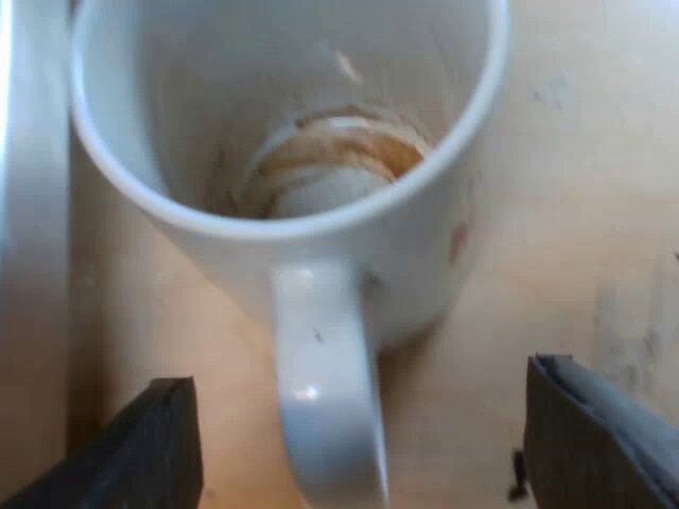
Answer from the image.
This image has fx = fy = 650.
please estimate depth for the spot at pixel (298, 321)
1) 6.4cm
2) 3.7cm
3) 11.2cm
3
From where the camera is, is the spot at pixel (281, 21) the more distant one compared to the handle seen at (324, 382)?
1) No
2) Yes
2
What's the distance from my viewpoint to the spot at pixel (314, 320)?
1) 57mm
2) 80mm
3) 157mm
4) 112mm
4
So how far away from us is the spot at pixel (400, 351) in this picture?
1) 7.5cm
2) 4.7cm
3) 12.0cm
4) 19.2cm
4
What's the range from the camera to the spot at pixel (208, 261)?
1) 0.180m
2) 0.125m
2
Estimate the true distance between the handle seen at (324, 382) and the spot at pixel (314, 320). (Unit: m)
0.011m
